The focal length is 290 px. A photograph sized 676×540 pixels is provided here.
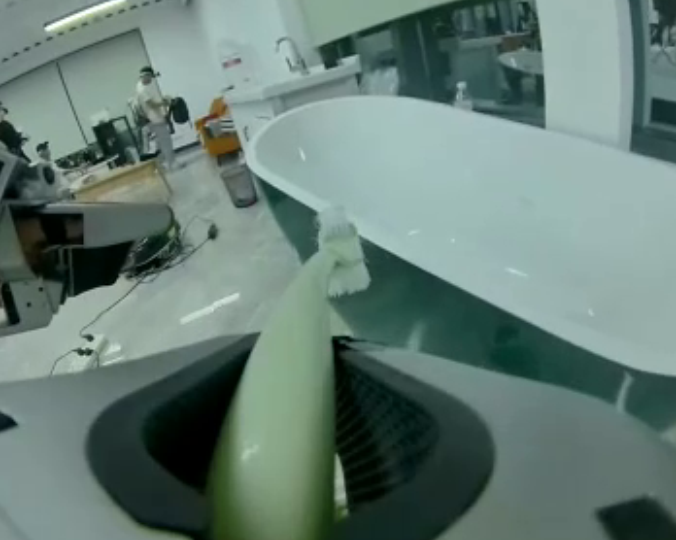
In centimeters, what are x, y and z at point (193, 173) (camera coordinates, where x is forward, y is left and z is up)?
(302.5, 169.7, 107.6)

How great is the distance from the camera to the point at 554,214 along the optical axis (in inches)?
27.84

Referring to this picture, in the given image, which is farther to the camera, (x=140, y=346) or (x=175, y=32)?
(x=175, y=32)

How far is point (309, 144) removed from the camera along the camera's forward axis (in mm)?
948

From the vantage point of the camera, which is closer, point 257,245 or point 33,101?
point 257,245

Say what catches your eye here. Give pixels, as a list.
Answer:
- brush handle [288,368]

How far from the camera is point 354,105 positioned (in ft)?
3.23

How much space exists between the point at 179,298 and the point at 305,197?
1058 mm

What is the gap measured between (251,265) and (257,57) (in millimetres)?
1892

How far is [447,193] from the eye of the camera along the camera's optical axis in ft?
3.12

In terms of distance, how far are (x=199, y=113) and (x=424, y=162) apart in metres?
5.02

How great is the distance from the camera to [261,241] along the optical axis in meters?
1.56

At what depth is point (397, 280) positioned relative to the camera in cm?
46.3

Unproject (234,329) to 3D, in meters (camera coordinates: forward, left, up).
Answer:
(1.109, 0.392, -0.240)

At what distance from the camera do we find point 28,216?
0.464ft

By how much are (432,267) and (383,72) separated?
143.9 centimetres

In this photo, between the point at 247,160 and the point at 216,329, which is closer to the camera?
the point at 247,160

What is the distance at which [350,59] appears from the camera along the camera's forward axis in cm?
107.5
